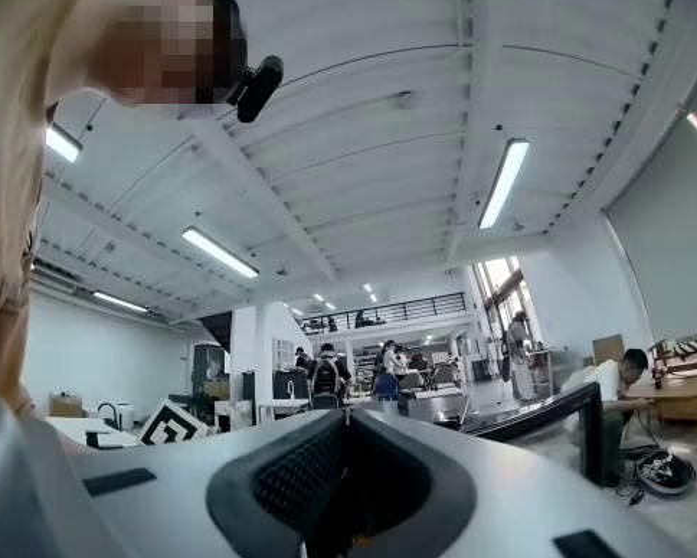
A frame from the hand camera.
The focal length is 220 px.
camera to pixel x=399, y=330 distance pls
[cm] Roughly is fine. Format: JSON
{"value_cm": 432}
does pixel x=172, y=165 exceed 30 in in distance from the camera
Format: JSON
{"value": true}
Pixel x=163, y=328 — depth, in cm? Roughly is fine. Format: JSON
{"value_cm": 410}
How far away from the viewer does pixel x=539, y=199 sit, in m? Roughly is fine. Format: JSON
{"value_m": 2.27}
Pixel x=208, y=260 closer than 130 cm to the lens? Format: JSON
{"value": false}
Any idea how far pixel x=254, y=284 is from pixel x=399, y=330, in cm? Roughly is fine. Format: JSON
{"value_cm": 304}
